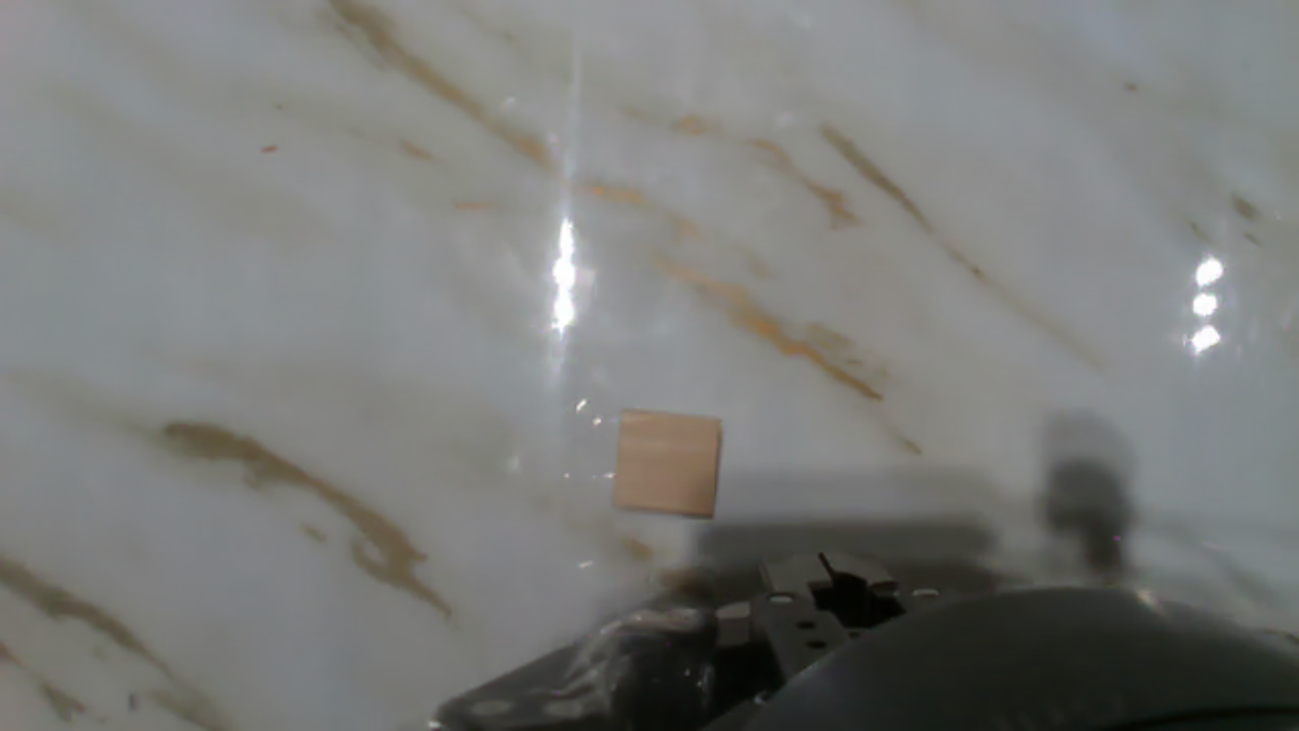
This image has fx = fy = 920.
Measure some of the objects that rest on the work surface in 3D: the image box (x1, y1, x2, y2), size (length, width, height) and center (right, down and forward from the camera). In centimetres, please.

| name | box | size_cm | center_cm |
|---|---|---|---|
| wooden square block | [615, 410, 721, 518] | [3.1, 3.0, 2.9] | [0.5, 3.1, 28.6] |

